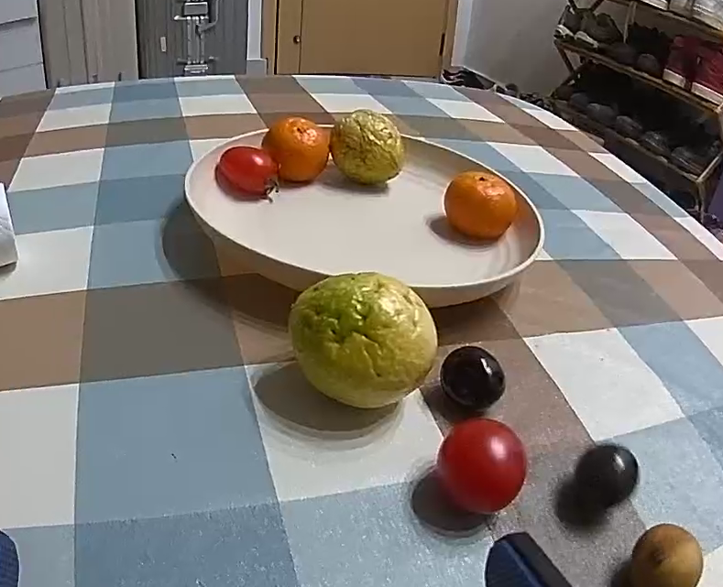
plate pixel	[358, 255]
